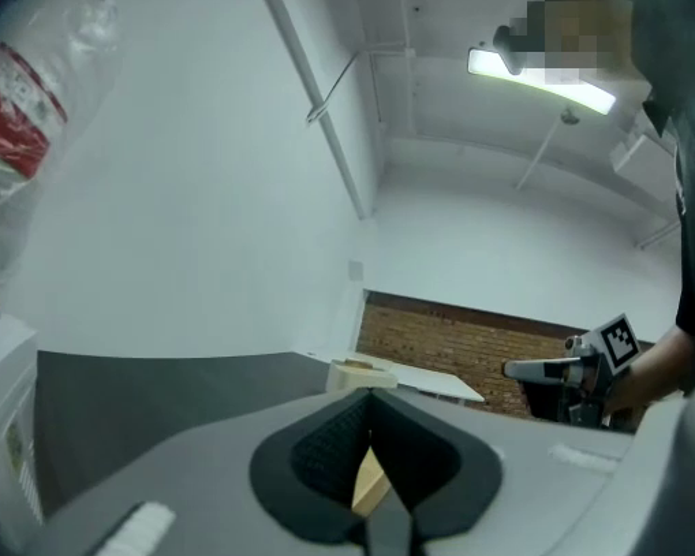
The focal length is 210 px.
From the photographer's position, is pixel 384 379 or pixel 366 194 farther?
pixel 366 194

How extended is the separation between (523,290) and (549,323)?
430mm

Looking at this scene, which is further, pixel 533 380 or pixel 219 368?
pixel 219 368

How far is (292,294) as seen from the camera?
115.9 centimetres

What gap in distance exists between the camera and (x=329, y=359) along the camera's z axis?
1.238 m

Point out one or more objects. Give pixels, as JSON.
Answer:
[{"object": "wooden box", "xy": [372, 481]}]

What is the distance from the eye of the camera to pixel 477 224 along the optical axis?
187.4 centimetres

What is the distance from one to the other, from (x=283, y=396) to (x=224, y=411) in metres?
0.205

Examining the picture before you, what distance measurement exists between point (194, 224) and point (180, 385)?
18.27 inches

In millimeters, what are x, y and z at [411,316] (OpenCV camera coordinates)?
(622, 371, 1926)

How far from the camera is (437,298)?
5.889 feet

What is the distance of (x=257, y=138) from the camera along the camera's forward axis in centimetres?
70.9

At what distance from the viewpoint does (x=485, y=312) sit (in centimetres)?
173.0

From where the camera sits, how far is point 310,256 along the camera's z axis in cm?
127.3

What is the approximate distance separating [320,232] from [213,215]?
29.94 inches

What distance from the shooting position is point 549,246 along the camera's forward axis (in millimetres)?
1605

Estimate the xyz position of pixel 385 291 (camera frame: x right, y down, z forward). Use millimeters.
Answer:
(360, 128, 1929)

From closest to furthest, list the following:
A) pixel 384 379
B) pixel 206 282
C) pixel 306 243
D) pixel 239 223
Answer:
pixel 384 379 → pixel 206 282 → pixel 239 223 → pixel 306 243
